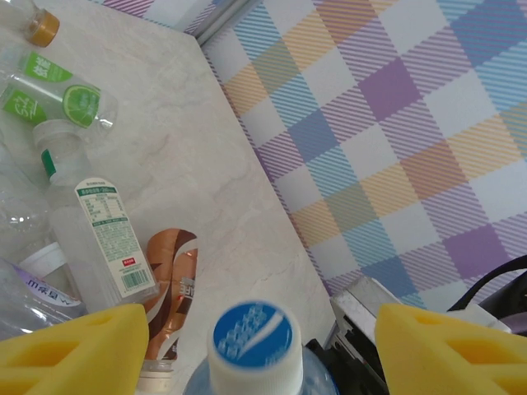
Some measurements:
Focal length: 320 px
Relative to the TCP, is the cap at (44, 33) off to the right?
No
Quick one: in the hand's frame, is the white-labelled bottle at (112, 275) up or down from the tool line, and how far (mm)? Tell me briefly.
Move the gripper 109 mm down.
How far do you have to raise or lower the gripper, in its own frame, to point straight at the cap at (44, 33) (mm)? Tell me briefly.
It's 82 mm up in the gripper's frame.
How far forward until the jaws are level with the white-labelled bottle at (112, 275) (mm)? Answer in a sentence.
The white-labelled bottle at (112, 275) lies ahead of the gripper tips, along the gripper axis, by 153 mm.
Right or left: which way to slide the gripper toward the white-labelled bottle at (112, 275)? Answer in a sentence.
The lateral correction needed for the white-labelled bottle at (112, 275) is to the left.
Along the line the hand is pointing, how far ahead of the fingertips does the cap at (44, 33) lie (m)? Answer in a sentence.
Only counting the approach direction, the cap at (44, 33) is forward of the fingertip plane by 0.355 m.
